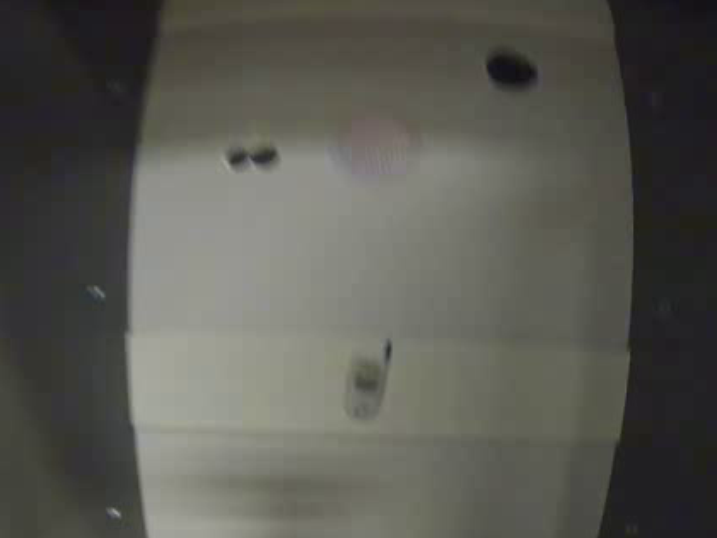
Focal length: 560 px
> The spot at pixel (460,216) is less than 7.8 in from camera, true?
no
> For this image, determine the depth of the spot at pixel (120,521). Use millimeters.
320 mm or so.
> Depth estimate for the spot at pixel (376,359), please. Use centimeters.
Maybe 36.0 cm.
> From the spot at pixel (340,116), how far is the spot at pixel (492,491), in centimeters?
My estimate is 31.6 cm.
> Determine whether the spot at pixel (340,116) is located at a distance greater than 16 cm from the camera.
yes
